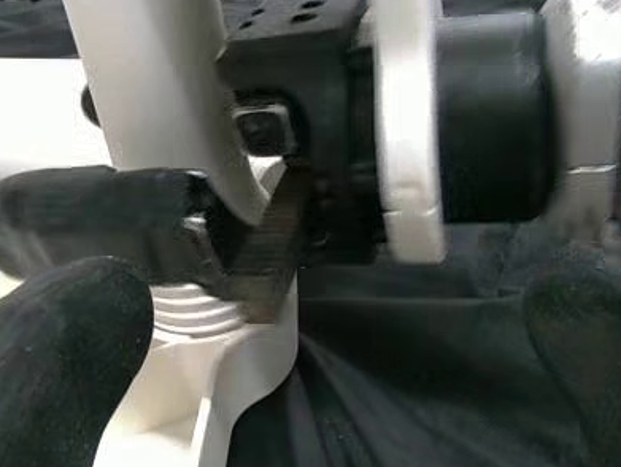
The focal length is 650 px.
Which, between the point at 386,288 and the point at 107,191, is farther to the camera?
the point at 386,288

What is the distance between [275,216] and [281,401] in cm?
7.9

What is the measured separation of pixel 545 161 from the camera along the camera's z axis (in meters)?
0.138

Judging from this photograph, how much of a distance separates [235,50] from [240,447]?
0.116 meters

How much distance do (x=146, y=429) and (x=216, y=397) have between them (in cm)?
3.3

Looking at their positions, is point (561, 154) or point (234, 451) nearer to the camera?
point (561, 154)

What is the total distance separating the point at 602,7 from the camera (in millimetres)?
129

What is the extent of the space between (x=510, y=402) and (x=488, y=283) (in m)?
0.057

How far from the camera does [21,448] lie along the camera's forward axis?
0.060 m

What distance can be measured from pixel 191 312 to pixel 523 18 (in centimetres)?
11.0

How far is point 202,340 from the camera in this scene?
0.181 m

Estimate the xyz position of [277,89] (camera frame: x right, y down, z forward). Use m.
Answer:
(-0.007, -0.033, 0.151)

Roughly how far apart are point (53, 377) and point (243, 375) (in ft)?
0.432

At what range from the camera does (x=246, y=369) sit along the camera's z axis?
0.647ft

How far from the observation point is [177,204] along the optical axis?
0.147m

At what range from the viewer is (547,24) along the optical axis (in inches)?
5.51

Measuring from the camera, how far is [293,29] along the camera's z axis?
0.488 ft

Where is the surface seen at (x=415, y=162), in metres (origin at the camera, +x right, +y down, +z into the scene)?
(0.021, -0.014, 0.132)

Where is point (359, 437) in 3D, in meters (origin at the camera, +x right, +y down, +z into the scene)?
(0.015, 0.061, 0.196)

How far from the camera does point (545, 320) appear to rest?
9.4cm

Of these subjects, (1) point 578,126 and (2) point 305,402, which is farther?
(2) point 305,402
